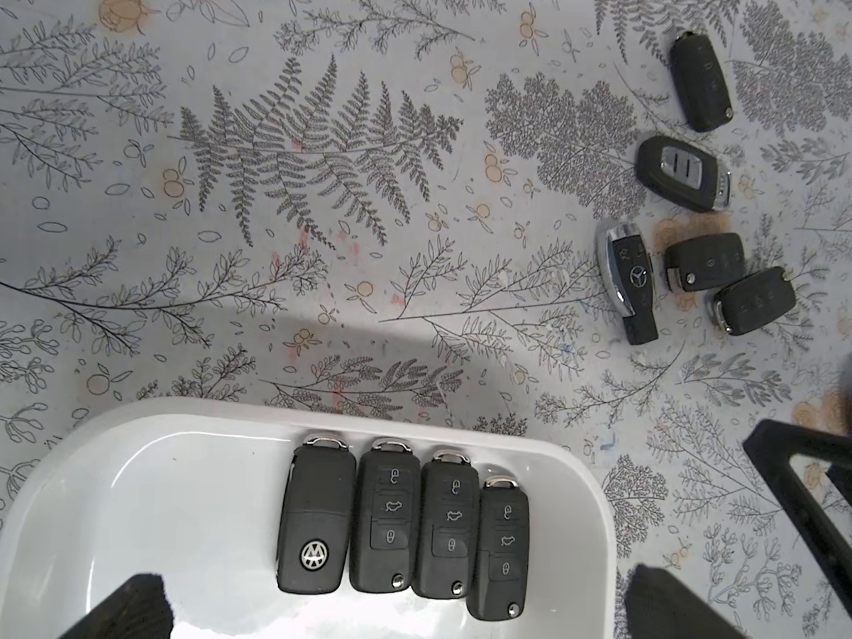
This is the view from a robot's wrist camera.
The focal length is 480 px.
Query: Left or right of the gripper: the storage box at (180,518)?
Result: Left, no doubt.
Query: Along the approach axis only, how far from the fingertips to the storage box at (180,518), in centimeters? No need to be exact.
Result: 10 cm from the fingertips.
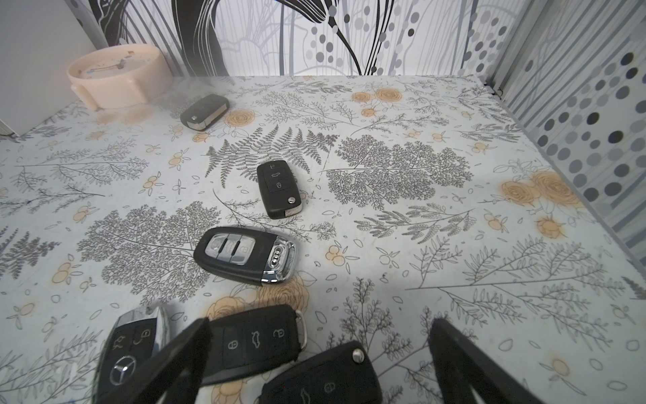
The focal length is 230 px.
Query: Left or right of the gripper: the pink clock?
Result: Left, no doubt.
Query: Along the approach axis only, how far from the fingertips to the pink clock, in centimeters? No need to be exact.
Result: 28 cm from the fingertips.
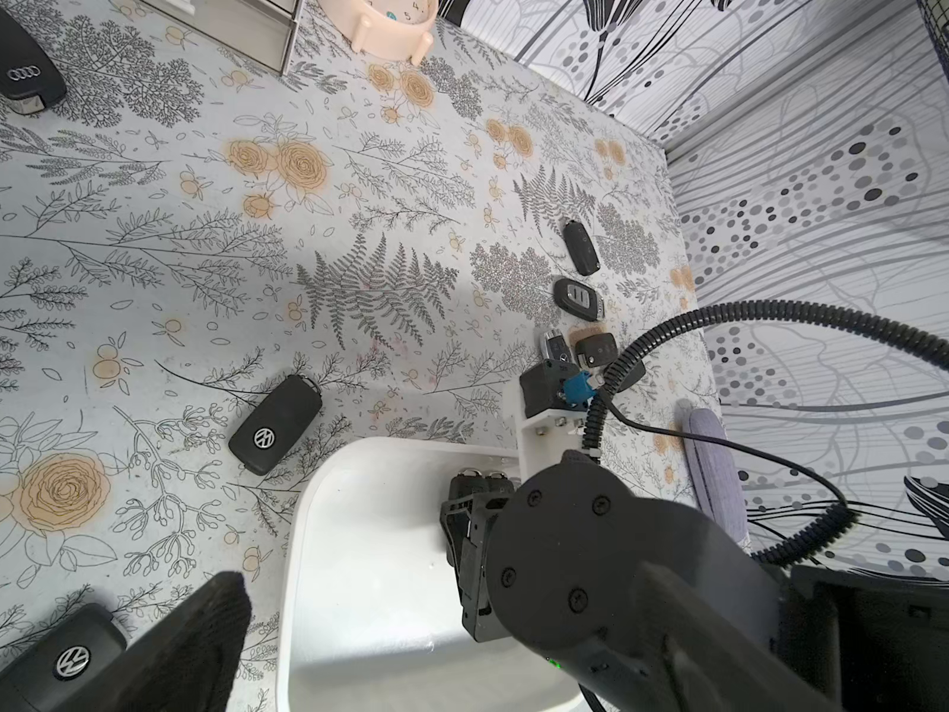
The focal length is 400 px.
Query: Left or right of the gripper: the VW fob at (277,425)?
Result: Left, no doubt.
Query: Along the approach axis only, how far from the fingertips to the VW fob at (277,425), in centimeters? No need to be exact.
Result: 16 cm from the fingertips.
